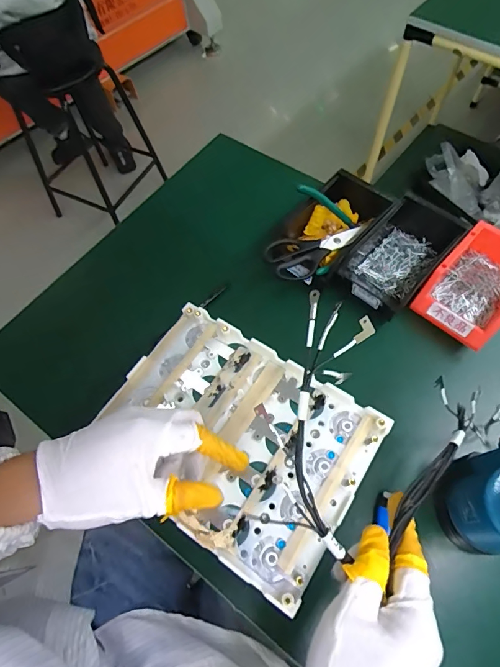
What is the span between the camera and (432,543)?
1.657 feet

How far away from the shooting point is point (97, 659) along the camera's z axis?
334 mm

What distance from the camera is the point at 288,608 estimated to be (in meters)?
0.287

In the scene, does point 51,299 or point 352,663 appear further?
point 51,299

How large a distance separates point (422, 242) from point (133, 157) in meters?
1.671

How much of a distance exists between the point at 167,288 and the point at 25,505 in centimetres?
44.2

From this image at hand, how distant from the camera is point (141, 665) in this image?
0.377 meters

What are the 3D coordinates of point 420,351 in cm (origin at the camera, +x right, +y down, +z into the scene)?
(24.1, 2.5, 54.7)

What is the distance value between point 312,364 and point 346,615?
6.44 inches

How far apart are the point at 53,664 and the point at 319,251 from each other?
0.518 metres

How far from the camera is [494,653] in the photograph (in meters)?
0.433

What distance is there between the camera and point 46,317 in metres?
0.620

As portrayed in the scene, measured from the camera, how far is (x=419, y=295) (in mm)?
543

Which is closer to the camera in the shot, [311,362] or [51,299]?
[311,362]

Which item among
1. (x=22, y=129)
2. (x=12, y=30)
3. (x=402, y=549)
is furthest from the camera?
(x=22, y=129)

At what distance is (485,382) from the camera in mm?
534

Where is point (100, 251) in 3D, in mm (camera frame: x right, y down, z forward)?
(-243, -134, 633)

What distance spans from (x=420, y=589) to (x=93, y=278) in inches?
23.16

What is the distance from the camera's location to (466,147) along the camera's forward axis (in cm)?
158.3

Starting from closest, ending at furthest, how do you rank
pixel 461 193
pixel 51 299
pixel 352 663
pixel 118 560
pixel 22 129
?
pixel 352 663
pixel 118 560
pixel 51 299
pixel 461 193
pixel 22 129

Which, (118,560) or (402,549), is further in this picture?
(118,560)

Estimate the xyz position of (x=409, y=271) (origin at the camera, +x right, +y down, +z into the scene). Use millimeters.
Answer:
(244, -95, 597)

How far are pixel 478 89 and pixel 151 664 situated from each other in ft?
8.387
